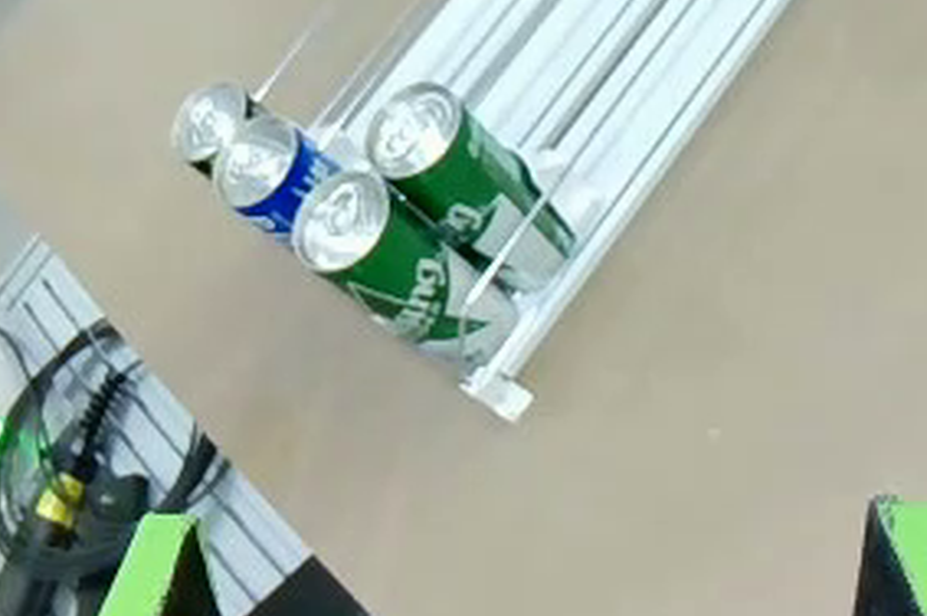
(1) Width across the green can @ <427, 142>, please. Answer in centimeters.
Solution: approx. 4.8 cm
